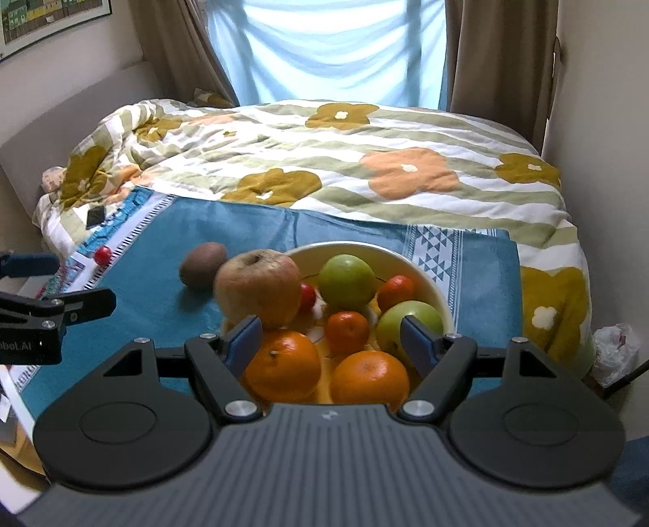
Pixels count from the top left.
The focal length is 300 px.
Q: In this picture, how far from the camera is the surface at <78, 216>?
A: Approx. 79.3 cm
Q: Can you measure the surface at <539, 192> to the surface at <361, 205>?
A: Approx. 48.4 cm
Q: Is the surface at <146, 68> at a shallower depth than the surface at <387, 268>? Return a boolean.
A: False
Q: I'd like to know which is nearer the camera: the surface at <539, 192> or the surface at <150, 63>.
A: The surface at <539, 192>
